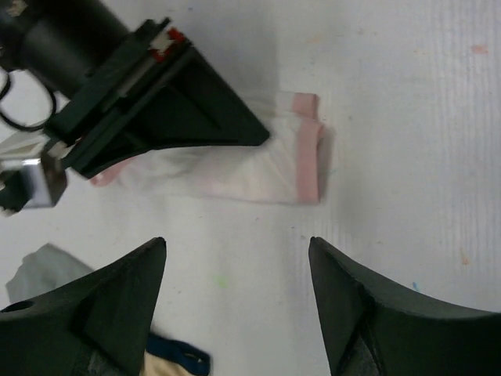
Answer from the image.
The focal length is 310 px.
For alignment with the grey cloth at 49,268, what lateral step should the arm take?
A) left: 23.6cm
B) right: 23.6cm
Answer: A
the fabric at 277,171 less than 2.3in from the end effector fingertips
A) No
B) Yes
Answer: A
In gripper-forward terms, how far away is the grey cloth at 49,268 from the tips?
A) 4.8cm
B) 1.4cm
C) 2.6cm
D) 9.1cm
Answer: D
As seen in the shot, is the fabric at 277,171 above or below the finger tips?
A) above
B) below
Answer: A
